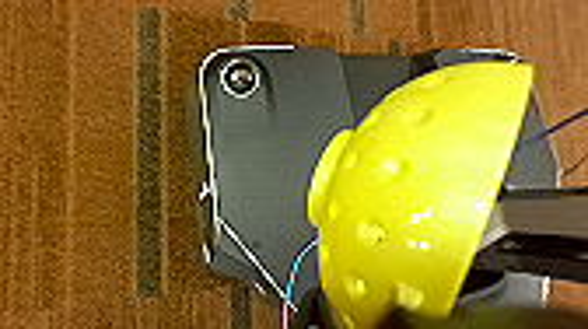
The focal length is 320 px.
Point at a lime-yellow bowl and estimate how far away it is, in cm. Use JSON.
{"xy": [421, 194], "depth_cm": 8.0}
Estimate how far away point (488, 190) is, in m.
0.076
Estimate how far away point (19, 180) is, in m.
0.607
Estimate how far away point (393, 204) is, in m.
0.083
